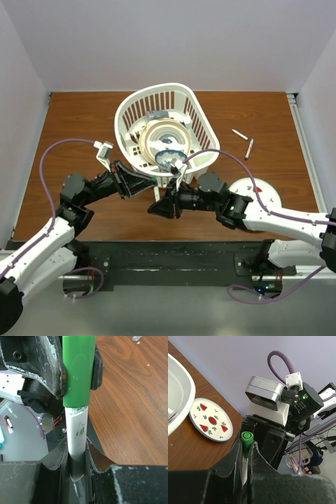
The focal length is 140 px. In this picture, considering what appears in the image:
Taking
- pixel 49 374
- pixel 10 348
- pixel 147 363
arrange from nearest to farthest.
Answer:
pixel 49 374 → pixel 10 348 → pixel 147 363

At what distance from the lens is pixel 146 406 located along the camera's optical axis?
1.021 ft

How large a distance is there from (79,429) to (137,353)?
37.5cm

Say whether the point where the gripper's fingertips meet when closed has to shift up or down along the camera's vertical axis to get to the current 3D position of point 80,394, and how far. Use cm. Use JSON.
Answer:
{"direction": "up", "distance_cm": 3.2}

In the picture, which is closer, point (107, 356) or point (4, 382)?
point (4, 382)

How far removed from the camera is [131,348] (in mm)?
392

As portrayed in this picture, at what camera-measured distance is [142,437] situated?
0.29 metres

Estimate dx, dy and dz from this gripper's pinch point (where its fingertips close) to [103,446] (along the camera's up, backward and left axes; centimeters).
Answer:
(-4.4, -18.4, -5.5)

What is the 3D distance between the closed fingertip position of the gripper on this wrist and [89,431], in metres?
0.23

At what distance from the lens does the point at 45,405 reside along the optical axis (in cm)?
36.5

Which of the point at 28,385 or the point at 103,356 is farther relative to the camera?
the point at 103,356

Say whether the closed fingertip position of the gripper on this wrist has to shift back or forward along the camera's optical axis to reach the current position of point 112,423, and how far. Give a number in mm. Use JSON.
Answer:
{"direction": "forward", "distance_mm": 195}

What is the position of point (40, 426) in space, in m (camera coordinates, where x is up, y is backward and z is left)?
(-0.022, -0.480, 0.154)

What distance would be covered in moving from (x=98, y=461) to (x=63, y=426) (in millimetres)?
340

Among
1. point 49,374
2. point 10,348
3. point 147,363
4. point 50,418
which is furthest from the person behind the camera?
point 50,418

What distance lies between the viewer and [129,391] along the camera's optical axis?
347 millimetres

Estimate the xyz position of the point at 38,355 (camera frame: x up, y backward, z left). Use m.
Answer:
(0.035, -0.075, 0.025)

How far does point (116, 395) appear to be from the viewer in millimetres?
363

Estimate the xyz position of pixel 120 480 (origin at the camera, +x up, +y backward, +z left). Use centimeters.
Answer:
(-1.4, -3.2, -0.8)

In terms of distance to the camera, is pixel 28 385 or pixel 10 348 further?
pixel 28 385

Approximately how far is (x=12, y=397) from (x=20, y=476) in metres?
0.35

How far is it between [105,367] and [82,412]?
15.14 inches

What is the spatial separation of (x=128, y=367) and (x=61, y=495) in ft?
1.25

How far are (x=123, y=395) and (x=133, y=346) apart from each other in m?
0.16

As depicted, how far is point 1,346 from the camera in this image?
0.319 feet

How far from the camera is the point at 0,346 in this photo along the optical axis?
0.319 feet

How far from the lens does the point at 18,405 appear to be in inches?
24.81
